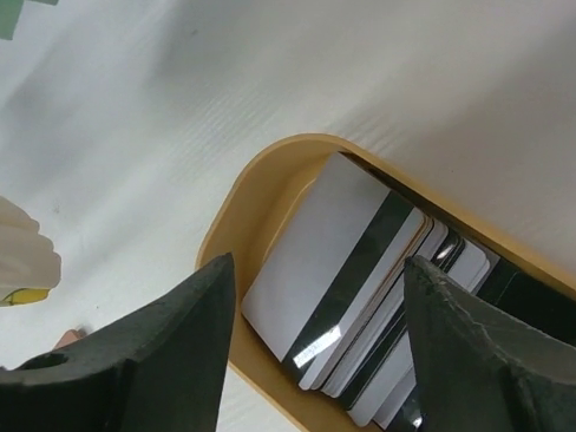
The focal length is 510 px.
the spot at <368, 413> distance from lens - 20.3 cm
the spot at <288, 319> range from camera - 21.7 cm
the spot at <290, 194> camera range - 23.3 cm
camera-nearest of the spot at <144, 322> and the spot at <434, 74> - the spot at <144, 322>
